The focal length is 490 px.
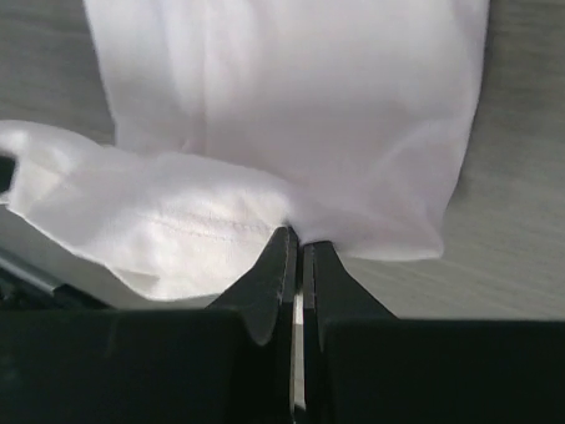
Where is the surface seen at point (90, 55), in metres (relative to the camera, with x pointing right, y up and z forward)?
(-0.118, 0.097, 0.301)

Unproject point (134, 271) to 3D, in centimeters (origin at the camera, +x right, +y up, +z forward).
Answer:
(-6.1, -2.4, 20.8)

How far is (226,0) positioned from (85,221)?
118mm

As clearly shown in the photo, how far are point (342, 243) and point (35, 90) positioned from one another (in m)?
0.297

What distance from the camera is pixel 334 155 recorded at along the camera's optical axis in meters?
0.226

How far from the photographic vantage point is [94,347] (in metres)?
0.034

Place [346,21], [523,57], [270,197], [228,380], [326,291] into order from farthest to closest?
[346,21], [523,57], [270,197], [326,291], [228,380]

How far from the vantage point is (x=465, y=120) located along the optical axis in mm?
191

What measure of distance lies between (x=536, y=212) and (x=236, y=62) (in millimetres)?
152

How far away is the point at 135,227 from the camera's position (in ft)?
0.645

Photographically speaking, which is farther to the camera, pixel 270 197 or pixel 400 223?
pixel 400 223

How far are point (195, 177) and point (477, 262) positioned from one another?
13.4 centimetres

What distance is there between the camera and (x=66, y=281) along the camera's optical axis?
45.1 centimetres

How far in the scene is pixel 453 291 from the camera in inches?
9.19

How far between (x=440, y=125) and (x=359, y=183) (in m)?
0.045

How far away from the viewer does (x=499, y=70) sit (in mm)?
178

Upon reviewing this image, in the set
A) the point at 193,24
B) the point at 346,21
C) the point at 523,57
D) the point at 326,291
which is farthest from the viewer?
the point at 193,24

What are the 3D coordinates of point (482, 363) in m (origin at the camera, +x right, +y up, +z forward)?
(0.013, -0.010, 0.032)

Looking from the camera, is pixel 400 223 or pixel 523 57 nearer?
pixel 523 57

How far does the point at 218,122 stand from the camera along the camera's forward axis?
25.7 cm

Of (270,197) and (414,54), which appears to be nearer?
(270,197)

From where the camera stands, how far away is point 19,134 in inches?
8.91

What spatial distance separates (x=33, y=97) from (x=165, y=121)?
5.44 inches
